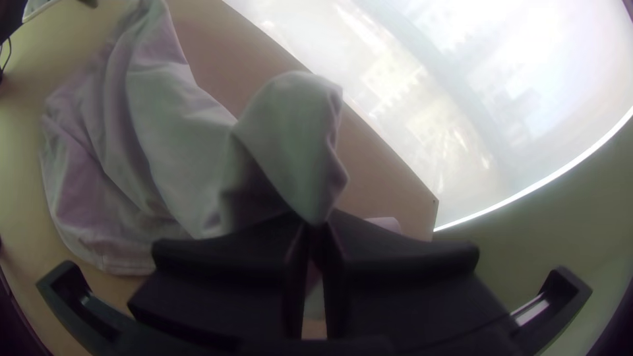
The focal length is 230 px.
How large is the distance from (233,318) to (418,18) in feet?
2.15

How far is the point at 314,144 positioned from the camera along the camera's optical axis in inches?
3.32

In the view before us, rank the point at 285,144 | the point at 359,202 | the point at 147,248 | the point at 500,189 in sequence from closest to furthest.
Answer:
the point at 285,144 → the point at 147,248 → the point at 359,202 → the point at 500,189

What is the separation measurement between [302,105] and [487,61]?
61.2 cm

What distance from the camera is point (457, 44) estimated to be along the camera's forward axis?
46.2cm

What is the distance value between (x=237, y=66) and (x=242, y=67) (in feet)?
0.04

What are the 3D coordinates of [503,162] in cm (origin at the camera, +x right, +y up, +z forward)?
(58.7, -3.6, 53.5)

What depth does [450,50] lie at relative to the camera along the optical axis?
48.3cm

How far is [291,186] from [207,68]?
1.196 ft

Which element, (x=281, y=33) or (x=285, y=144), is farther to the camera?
(x=281, y=33)

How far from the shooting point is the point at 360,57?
631 mm

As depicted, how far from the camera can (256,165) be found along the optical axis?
92 mm

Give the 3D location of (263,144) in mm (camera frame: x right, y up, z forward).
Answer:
(-22, 3, 89)

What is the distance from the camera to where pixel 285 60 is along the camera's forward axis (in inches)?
18.43

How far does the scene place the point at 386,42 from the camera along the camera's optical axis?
1.863 ft

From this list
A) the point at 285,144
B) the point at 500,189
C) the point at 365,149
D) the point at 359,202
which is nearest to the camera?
the point at 285,144

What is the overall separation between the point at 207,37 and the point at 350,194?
422 millimetres

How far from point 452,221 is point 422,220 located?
0.46 meters

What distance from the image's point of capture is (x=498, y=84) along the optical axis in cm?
44.8

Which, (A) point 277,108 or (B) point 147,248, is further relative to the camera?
(B) point 147,248

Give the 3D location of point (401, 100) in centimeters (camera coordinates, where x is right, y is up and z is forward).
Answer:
(25.3, 15.3, 64.0)

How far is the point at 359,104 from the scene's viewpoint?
2.363ft

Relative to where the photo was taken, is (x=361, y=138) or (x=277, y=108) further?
(x=361, y=138)
